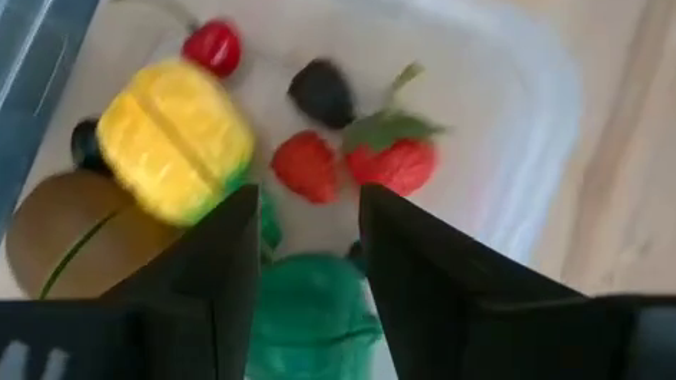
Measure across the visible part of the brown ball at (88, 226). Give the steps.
Actual size: about 4.9 cm
Edge pixels: (17, 280), (131, 195)
Size in pixels = sqrt((131 - 17)^2 + (280 - 195)^2) = 142 px
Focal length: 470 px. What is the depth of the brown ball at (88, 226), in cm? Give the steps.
Distance = focal length * actual size / size in pixels = 470 * 4.9 / 142 = 16.2 cm
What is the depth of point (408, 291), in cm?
7.7
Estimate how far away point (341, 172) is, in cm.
17.1
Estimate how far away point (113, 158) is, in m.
0.15
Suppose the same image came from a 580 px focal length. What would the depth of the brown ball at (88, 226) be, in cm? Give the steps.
Distance = focal length * actual size / size in pixels = 580 * 4.9 / 142 = 20.0 cm
